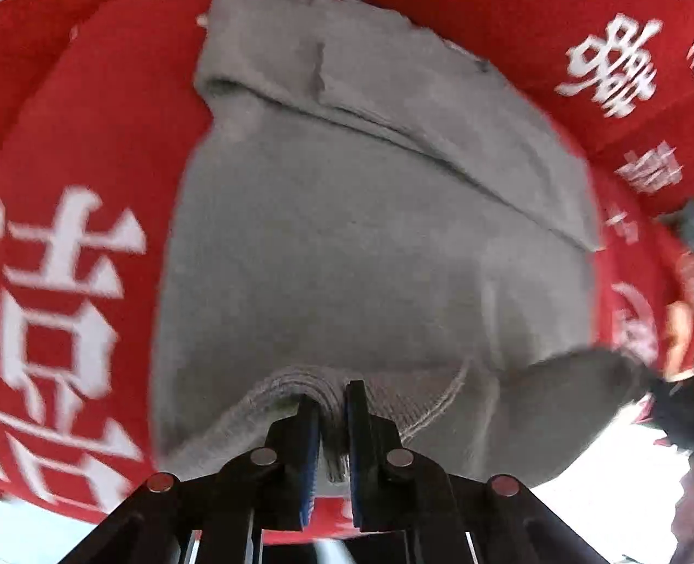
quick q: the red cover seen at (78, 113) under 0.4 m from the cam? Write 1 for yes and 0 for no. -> 1
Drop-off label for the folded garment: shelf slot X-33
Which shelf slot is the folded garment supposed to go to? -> X-33
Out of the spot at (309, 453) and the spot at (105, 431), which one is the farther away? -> Farther: the spot at (105, 431)
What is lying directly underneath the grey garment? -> A red cloth
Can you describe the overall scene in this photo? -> A grey knitted garment is spread out on a red cloth printed with white characters. A black two-fingered gripper at the bottom of the view is at the garment's near edge, where the fabric is bunched up. A bright white area shows at the lower right.
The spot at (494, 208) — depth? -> I'd estimate 0.268 m.
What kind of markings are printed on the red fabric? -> White Chinese-style characters
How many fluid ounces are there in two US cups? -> 16 fluid ounces
